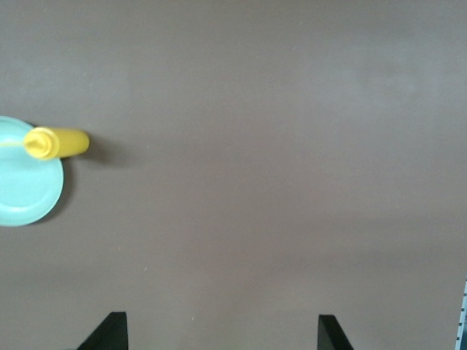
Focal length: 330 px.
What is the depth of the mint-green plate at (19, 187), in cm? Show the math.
Real size: about 19.4 cm
Opposite edges: (19, 120), (19, 225)
Apparent size = 225 - 120 = 105 px
Depth = focal length * real size / apparent size = 330 * 19.4 / 105 = 61.0 cm
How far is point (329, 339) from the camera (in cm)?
12.6
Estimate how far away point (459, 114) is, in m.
0.68
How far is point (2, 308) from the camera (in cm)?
66.3
